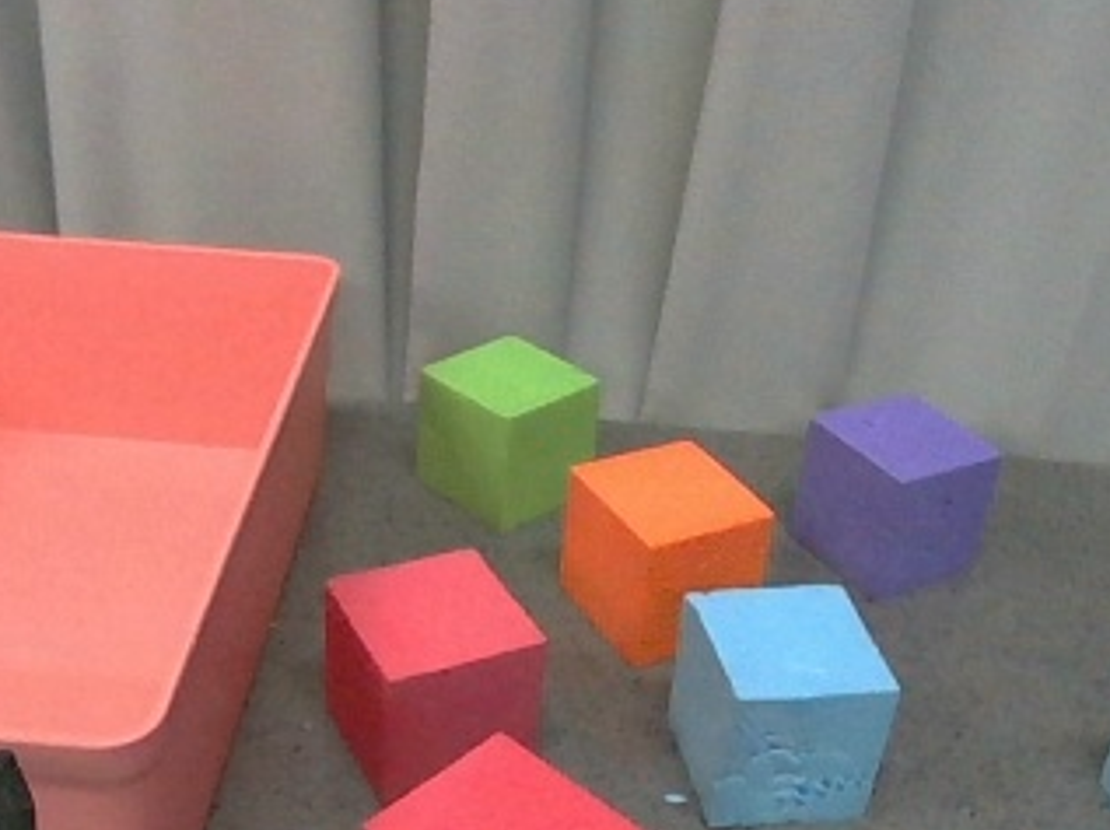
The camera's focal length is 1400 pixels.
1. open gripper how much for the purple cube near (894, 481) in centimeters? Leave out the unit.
7.9
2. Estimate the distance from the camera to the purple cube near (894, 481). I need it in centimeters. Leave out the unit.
57.8
